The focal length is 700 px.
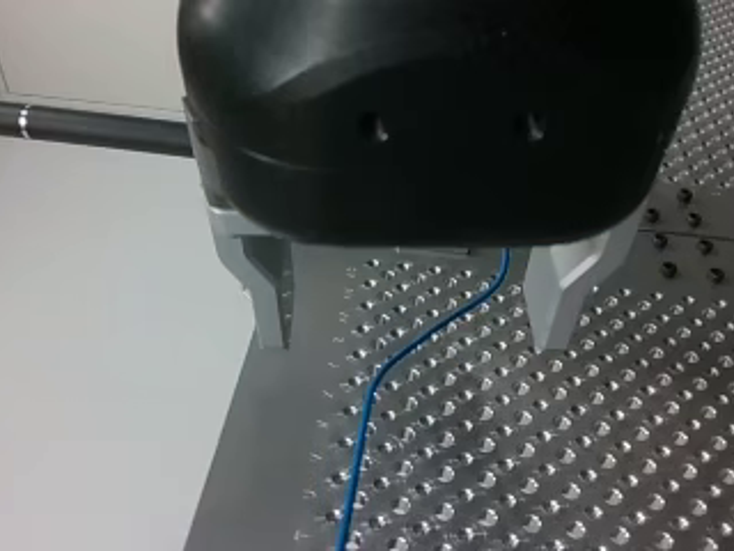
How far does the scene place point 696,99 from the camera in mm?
650

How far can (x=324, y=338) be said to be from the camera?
15.71 inches

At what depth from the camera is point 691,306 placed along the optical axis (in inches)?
17.29

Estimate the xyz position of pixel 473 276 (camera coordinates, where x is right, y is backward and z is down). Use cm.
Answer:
(6.8, -44.7, 0.1)

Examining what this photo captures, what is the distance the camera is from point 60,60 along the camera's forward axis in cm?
179.7

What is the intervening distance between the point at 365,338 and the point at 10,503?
91.9cm

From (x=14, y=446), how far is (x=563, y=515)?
1.071 metres

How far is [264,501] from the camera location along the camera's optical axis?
1.045 ft

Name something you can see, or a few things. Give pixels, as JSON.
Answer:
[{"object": "blue cable", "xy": [407, 350]}]

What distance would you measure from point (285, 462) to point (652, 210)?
0.333 meters

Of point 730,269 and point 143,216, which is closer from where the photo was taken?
point 730,269

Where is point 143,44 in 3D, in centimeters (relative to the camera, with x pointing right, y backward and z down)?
(-55.5, -175.1, -57.2)

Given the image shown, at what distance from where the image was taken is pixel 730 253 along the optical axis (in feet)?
1.582

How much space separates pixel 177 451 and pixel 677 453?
36.90 inches

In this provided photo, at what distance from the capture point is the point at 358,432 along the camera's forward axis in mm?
345

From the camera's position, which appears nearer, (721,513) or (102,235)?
(721,513)

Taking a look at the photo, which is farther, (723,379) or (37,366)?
(37,366)

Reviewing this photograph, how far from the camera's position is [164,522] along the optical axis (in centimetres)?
104.6
